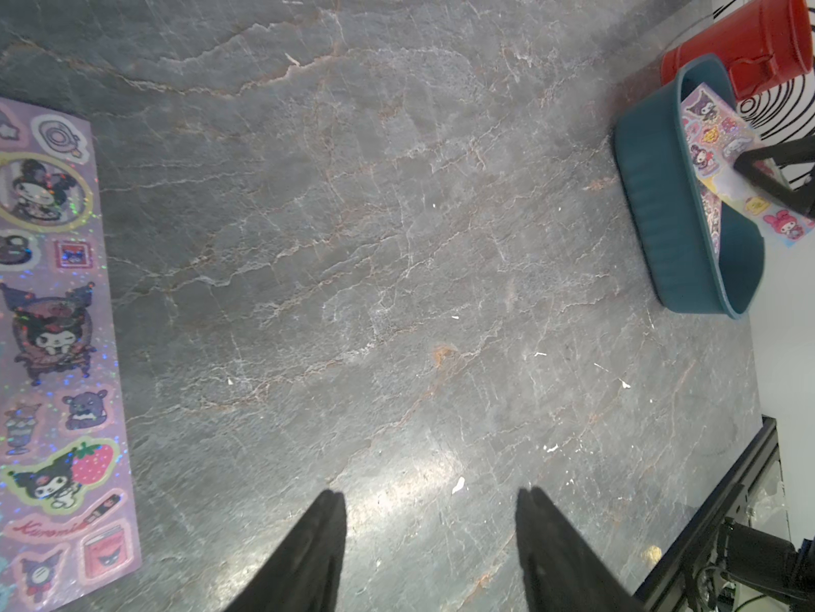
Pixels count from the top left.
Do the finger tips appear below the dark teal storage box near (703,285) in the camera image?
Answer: yes
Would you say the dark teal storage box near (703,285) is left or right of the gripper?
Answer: right
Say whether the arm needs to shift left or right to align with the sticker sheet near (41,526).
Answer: left
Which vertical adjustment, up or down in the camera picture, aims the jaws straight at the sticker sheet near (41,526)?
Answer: down
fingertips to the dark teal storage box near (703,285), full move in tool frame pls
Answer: 10.8 inches right, then 1.8 inches down, then 9.9 inches forward
